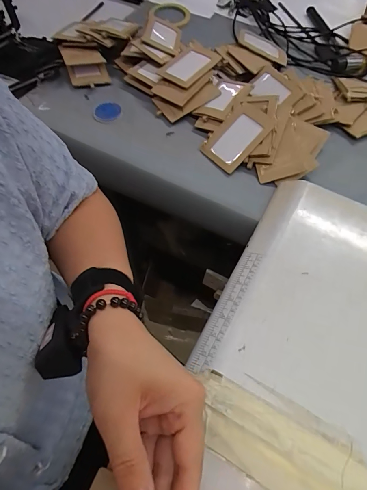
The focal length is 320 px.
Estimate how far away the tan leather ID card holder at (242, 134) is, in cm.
53.4
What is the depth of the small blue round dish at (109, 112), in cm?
58.4
